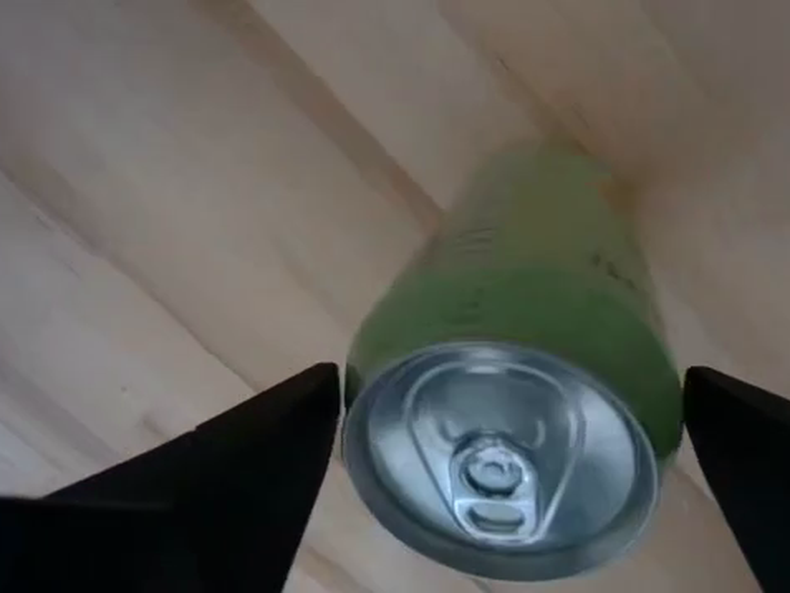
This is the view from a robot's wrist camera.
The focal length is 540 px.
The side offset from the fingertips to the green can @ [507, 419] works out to 3 millimetres to the left.
